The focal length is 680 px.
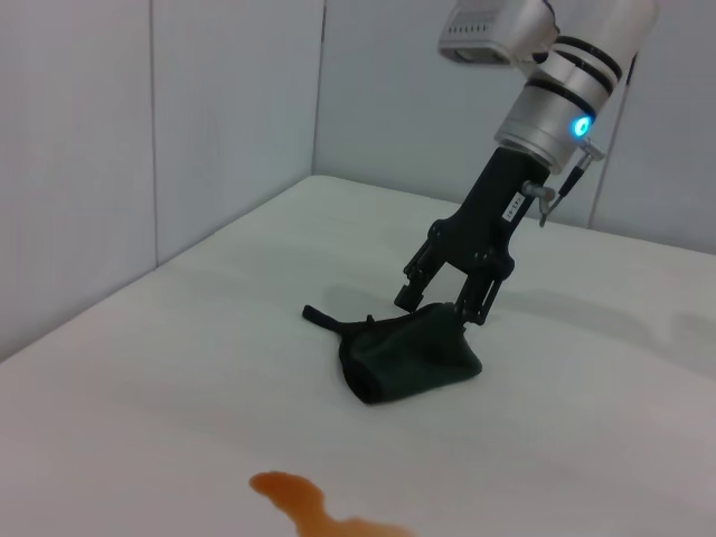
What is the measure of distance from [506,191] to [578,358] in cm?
17.6

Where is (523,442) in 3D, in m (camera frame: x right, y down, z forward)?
(0.123, 0.122, 0.489)

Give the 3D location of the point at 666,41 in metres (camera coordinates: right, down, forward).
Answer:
(0.365, -0.267, 0.798)

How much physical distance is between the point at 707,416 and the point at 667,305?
196 millimetres

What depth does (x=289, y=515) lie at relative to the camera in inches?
15.90

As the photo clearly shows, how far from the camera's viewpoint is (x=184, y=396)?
49.3 centimetres

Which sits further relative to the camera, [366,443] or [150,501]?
[366,443]

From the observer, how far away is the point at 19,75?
0.460 m

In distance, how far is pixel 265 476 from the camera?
1.414 feet

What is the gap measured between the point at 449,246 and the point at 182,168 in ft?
0.947

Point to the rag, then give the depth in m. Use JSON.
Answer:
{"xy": [408, 358], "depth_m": 0.535}

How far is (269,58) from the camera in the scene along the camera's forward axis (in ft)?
2.580

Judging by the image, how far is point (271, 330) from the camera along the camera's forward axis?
58.8cm

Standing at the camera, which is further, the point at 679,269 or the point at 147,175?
the point at 679,269

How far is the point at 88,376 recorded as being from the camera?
503mm

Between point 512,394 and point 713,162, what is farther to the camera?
point 713,162

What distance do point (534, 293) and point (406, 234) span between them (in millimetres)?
179

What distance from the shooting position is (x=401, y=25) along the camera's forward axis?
2.906 ft
